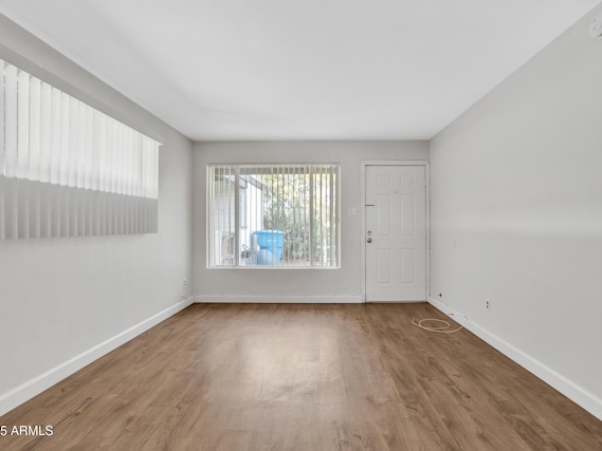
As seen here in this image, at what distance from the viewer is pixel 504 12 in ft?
6.91

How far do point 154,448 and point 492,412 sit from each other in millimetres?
1920

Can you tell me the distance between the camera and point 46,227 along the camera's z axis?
2494 millimetres

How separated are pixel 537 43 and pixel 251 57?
209cm

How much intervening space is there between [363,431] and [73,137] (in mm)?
2845

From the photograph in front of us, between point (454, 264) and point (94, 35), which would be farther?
point (454, 264)

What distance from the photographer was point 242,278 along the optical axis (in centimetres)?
523

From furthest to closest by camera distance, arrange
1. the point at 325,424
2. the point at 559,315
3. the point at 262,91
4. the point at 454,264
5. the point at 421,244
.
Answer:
the point at 421,244
the point at 454,264
the point at 262,91
the point at 559,315
the point at 325,424

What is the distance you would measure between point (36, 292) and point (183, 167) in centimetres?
277

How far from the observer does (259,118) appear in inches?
163

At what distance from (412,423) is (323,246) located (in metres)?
3.33

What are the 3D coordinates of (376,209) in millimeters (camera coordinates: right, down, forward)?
(1107, -233, 5143)

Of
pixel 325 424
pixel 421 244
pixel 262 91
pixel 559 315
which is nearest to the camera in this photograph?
pixel 325 424

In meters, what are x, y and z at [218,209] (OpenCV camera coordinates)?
(-1.22, -0.24, 5.31)

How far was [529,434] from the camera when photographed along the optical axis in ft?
6.11

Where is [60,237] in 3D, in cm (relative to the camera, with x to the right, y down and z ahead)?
(-176, 9, 268)

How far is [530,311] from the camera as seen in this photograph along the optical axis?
2.70 m

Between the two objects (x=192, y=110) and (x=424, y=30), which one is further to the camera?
(x=192, y=110)

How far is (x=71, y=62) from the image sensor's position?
9.23 feet

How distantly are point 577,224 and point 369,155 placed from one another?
320 cm

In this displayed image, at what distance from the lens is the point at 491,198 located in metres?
3.32

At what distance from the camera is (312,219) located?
5.22 metres

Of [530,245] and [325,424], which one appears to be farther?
[530,245]
